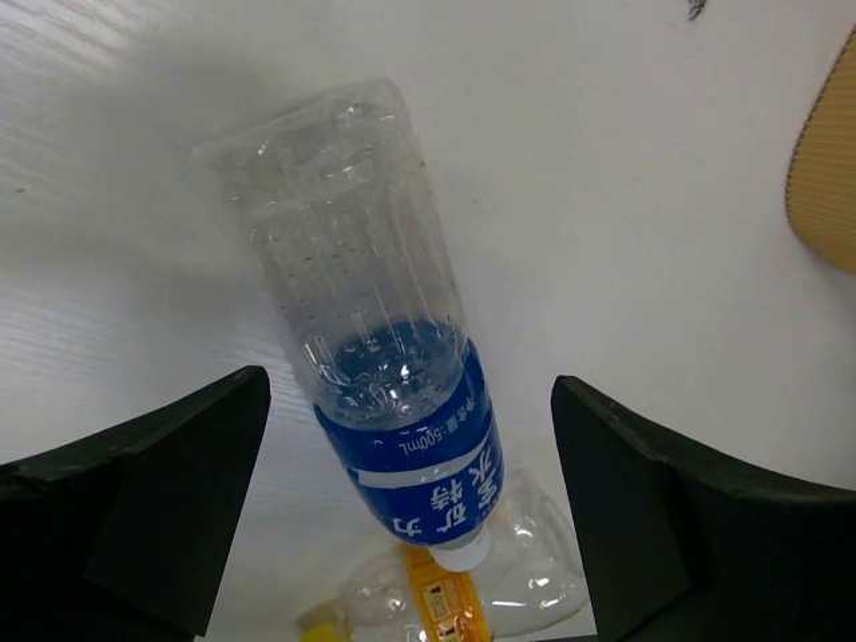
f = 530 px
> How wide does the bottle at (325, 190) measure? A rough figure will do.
~8 cm
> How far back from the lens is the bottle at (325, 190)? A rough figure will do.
~19 cm
